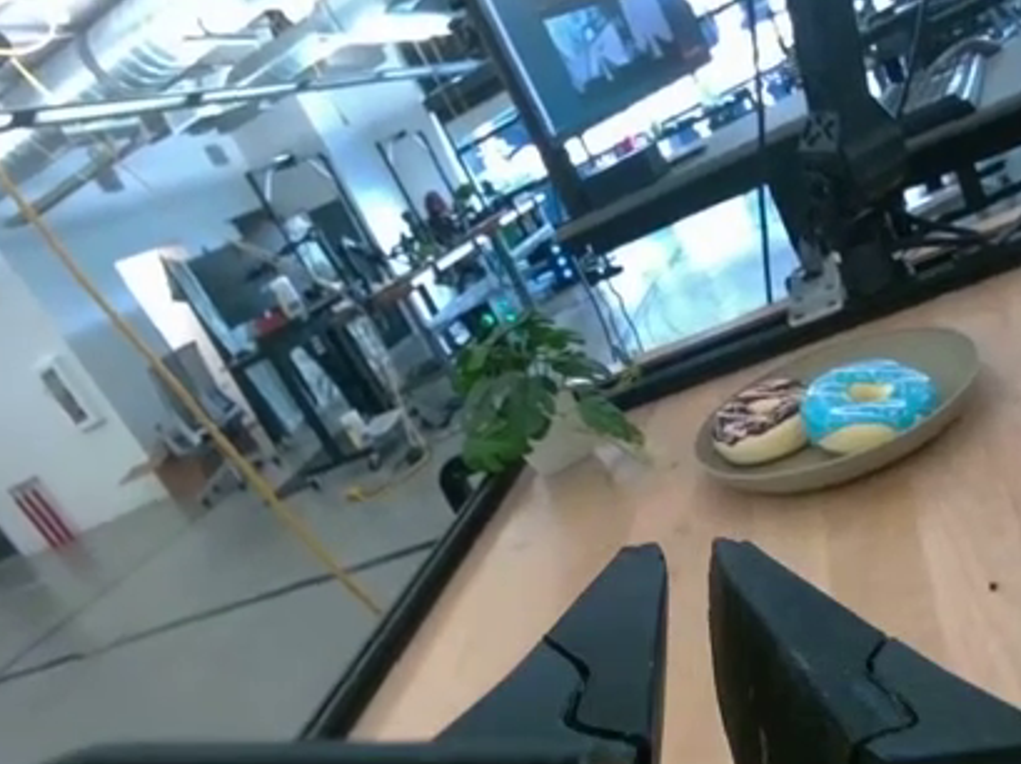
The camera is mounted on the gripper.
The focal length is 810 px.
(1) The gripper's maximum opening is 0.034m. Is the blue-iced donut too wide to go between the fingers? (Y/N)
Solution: Y
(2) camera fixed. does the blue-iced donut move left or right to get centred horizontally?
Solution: left
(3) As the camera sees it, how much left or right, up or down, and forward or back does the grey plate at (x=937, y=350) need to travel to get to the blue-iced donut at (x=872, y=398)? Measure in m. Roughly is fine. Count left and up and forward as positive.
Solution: [+0.07, -0.04, -0.07]
